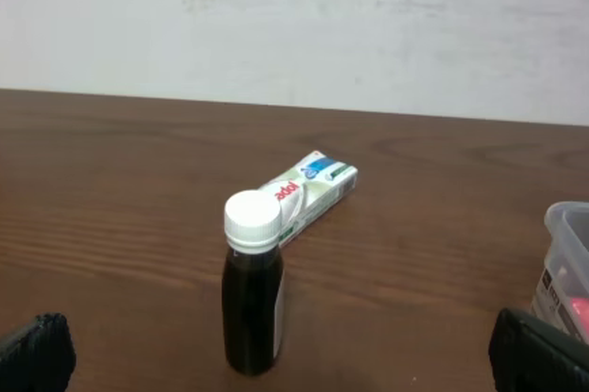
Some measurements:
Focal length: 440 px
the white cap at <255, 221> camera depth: 22.6 cm
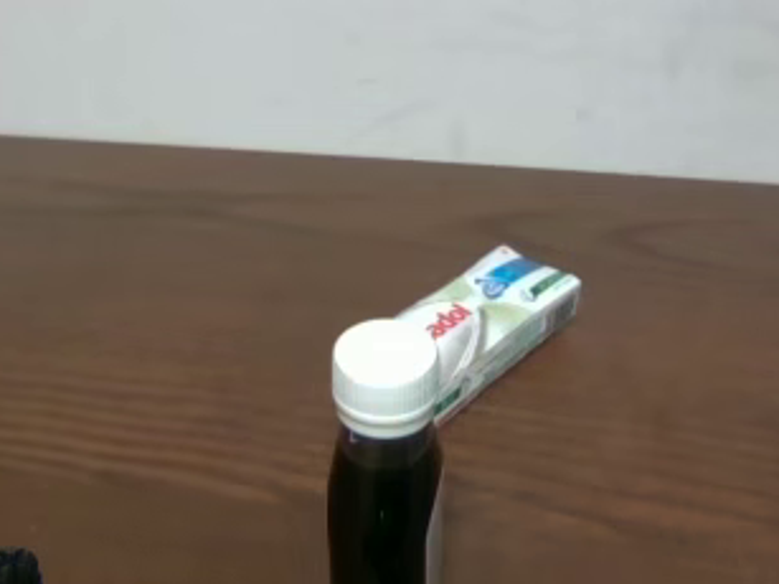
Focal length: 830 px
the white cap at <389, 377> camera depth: 22.6 cm
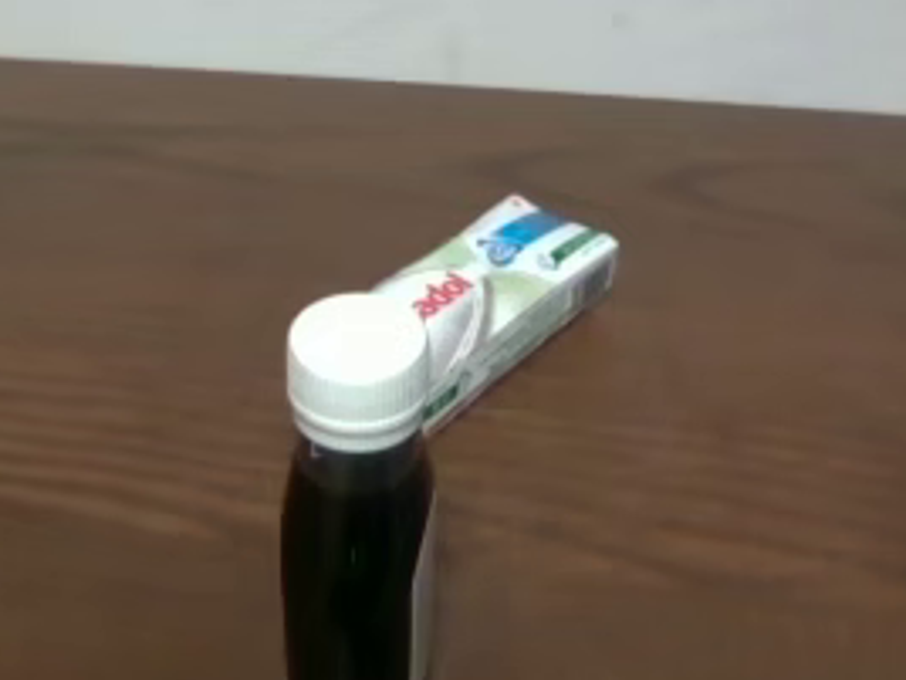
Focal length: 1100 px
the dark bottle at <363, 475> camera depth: 23.4 cm
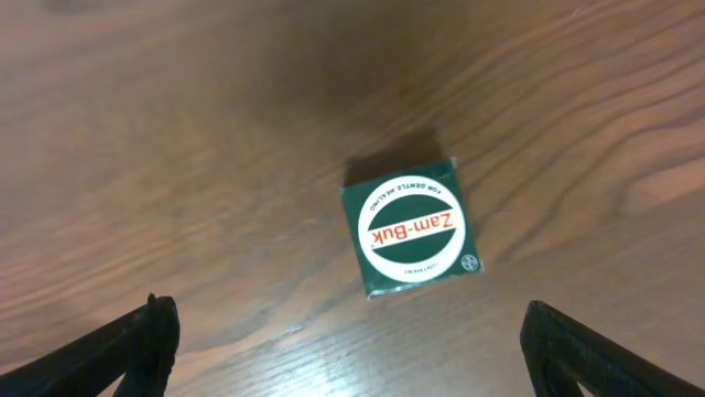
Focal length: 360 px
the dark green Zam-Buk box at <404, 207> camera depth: 18.6 cm
